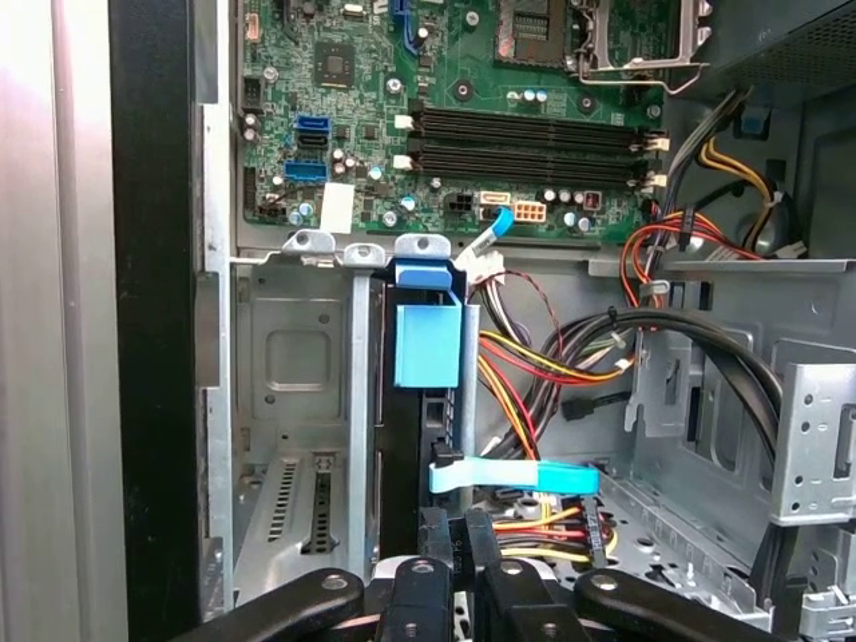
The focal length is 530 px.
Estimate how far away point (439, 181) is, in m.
0.294
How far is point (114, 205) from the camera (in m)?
0.133
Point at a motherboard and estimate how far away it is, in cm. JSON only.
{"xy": [399, 117], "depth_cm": 27.7}
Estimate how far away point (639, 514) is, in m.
0.283
